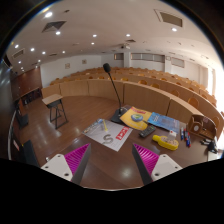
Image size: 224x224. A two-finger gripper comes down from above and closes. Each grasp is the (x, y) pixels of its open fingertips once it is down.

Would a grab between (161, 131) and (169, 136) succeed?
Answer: No

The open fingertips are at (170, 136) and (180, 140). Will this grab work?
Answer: No

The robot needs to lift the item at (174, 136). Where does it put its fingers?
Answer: [[166, 135], [175, 138]]

